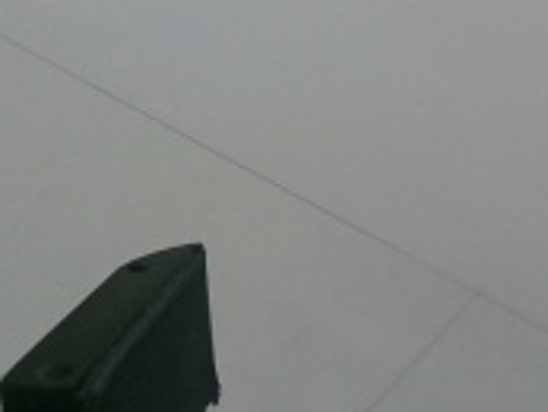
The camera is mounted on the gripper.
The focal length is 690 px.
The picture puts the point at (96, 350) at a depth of 3 inches.
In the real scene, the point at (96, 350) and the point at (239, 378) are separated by 4 inches, point to point.
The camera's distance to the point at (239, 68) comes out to 11 inches.
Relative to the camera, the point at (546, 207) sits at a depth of 8 inches.
